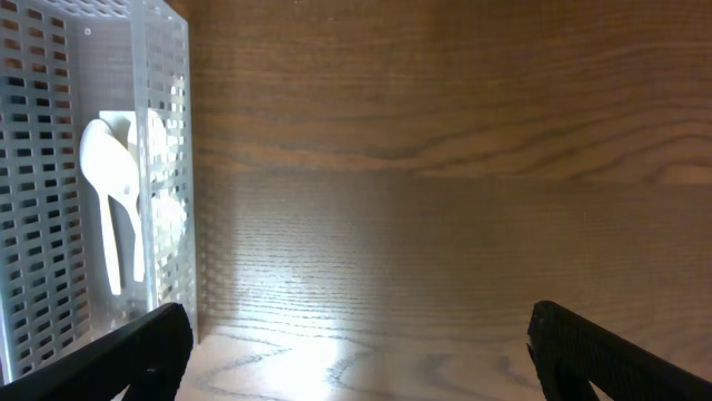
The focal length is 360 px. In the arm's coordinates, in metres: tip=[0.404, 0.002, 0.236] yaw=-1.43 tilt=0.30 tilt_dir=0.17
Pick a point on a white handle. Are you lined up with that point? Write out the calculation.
White handle: pixel (107, 224)
Where the gripper would land: (356, 201)
Gap right in the picture: about -0.238 m
Gap up in the picture: about -0.023 m
Picture right, in the arm's axes = (cos(yaw), sin(yaw)) = (cos(-1.43), sin(-1.43)) = (0.140, -0.990)
Picture up, in the arm's axes = (-sin(yaw), cos(yaw)) = (0.990, 0.140)
Move = gap right * picture right + gap up * picture up = -0.238 * (0.140, -0.990) + (-0.023) * (0.990, 0.140) = (-0.056, 0.232) m
Target = tip + move = (0.404, 0.002) + (-0.056, 0.232) = (0.348, 0.234) m
Length of the move = sqrt((-0.056)^2 + 0.232^2) = 0.239 m
Lined up (within 0.02 m)? 0.239 >= 0.02, so no
